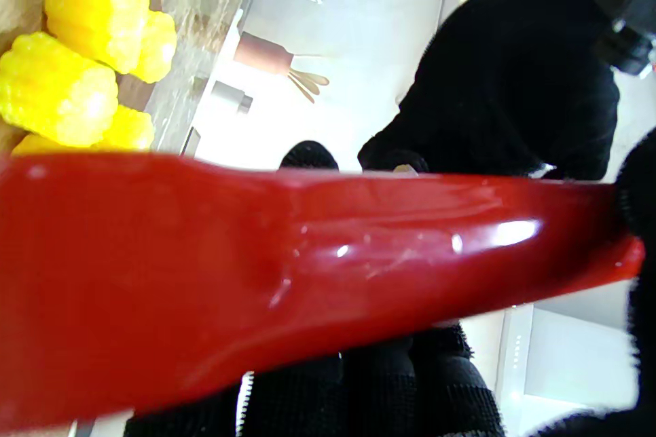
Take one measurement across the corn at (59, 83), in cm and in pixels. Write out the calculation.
Actual size ~ 4.3 cm
Edge pixels: (34, 131), (76, 53)
Apparent size = sqrt((76 - 34)**2 + (131 - 53)**2) = 89 px
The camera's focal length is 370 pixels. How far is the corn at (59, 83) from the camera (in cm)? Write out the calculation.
Distance = focal length * actual size / apparent size = 370 * 4.3 / 89 = 17.9 cm
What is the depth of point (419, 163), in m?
0.209
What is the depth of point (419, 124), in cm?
20.1
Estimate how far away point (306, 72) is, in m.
0.750
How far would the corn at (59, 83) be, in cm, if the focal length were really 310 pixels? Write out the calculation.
Distance = focal length * actual size / apparent size = 310 * 4.3 / 89 = 15.0 cm
